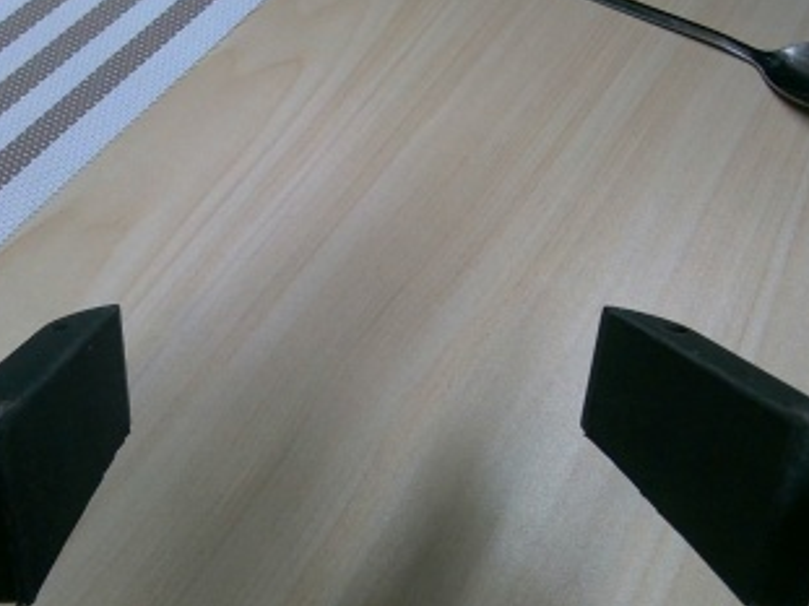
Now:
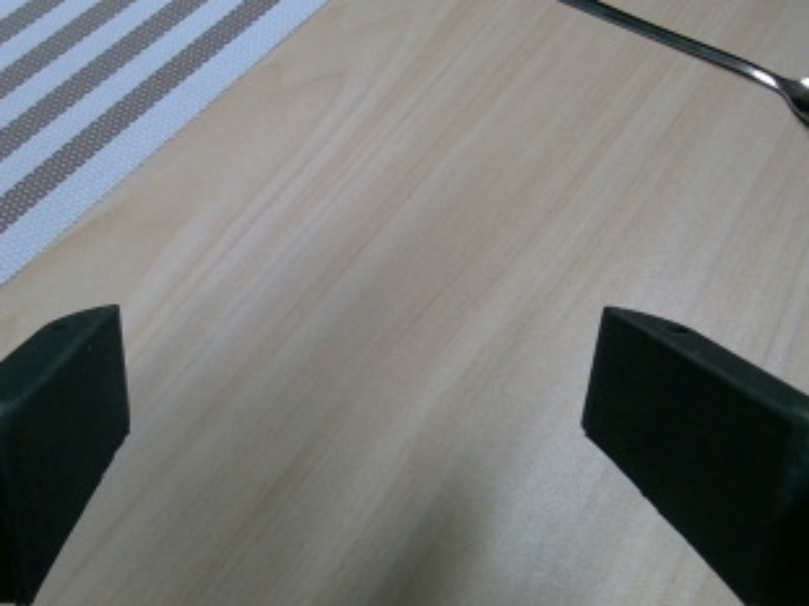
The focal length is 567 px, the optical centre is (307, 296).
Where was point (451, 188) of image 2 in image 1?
[414, 177]
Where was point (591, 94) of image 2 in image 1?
[560, 73]
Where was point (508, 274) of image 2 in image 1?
[473, 266]
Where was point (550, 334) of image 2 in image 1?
[517, 327]
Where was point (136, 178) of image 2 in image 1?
[85, 176]
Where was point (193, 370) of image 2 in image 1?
[146, 379]
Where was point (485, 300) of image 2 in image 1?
[449, 294]
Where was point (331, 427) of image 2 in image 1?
[290, 434]
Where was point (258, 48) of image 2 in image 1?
[212, 34]
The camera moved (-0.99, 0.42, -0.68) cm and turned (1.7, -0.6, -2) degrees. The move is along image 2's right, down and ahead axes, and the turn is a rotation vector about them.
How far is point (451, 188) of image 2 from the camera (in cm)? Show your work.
Match in image 1: (414, 177)
Lens distortion: small
With the camera's turn undone = (414, 177) rotated by (-1.7, 0.6, 2) degrees = (423, 198)
Shift in x = 423 - 451 = -28 px
Pixels from centre = 423 - 307 = 116 px
Depth = (focal length * move right - pixels from centre * move ahead) / shift = (567 * (-0.99) - 116 * (-0.68)) / (-28) = (-561.33 - (-78.88)) / (-28) = -482.45 / (-28) = 17.2 cm
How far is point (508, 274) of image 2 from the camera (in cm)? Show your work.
Match in image 1: (473, 266)
Lens distortion: small
With the camera's turn undone = (473, 266) rotated by (-1.7, 0.6, 2) degrees = (480, 289)
Shift in x = 480 - 508 = -28 px
Pixels from centre = 480 - 307 = 173 px
Depth = (focal length * move right - pixels from centre * move ahead) / shift = (567 * (-0.99) - 173 * (-0.68)) / (-28) = (-561.33 - (-117.64)) / (-28) = -443.69 / (-28) = 15.8 cm
